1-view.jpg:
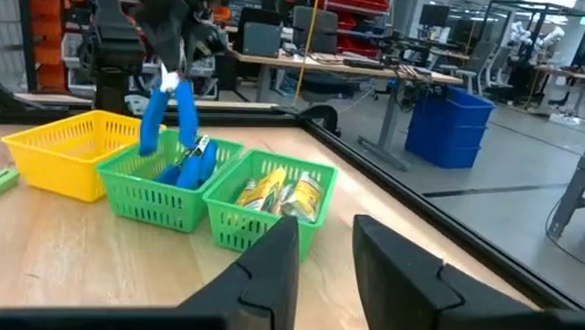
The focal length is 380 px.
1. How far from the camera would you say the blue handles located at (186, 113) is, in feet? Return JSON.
{"estimate_ft": 1.3}
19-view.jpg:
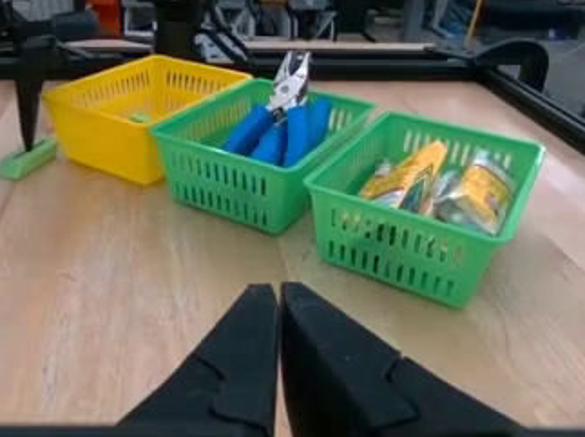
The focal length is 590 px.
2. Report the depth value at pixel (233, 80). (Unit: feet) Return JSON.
{"estimate_ft": 1.7}
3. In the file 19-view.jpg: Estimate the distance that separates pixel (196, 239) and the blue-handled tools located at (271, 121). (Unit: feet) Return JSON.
{"estimate_ft": 0.3}
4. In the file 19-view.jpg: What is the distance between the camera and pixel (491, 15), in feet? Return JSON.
{"estimate_ft": 9.1}
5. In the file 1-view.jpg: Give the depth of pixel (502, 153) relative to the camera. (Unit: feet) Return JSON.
{"estimate_ft": 12.8}
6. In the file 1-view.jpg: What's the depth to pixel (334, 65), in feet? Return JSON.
{"estimate_ft": 8.3}
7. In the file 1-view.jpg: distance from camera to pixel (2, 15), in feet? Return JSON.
{"estimate_ft": 7.3}
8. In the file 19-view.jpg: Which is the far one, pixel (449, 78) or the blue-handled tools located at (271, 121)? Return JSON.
{"estimate": "pixel (449, 78)"}
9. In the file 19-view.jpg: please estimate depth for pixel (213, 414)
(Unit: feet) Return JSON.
{"estimate_ft": 0.2}
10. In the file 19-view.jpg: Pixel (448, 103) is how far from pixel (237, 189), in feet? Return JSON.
{"estimate_ft": 1.2}
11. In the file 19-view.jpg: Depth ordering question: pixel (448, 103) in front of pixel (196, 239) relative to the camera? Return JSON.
{"estimate": false}
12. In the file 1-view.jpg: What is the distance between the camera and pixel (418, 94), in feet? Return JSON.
{"estimate_ft": 11.1}
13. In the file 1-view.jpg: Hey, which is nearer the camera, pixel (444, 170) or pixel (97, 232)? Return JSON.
{"estimate": "pixel (97, 232)"}
